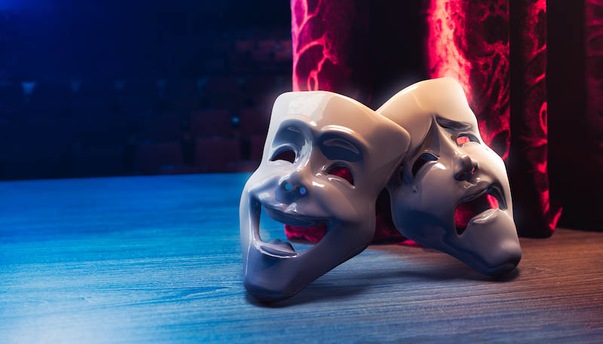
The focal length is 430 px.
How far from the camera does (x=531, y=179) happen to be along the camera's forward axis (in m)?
1.12

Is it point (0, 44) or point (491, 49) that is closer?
point (491, 49)

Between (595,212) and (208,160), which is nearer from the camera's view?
(595,212)

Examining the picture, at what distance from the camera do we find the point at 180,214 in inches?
61.6

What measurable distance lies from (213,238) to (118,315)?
53 centimetres

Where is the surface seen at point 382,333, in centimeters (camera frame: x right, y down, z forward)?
(11, 22, 58)

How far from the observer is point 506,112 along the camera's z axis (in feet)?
3.47

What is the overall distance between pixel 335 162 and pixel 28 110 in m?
3.80

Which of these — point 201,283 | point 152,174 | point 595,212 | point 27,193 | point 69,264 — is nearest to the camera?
point 201,283

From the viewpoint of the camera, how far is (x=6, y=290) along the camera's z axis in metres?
0.80

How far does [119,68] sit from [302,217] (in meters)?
3.94

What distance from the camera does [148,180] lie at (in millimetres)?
2668

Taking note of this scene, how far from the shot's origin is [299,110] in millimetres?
772

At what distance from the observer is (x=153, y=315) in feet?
2.18

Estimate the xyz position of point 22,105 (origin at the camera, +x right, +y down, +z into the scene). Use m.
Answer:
(-2.38, -0.57, 3.63)

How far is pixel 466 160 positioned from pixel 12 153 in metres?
3.77

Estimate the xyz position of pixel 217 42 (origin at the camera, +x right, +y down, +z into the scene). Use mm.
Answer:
(-834, -1286, 4223)

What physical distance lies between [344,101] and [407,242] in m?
0.48

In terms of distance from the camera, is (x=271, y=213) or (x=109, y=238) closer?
(x=271, y=213)

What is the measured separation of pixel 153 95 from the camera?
3.80 metres

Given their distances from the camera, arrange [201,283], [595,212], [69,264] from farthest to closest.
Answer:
1. [595,212]
2. [69,264]
3. [201,283]

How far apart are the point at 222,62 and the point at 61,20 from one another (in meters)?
1.56

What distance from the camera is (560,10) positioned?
3.84 ft
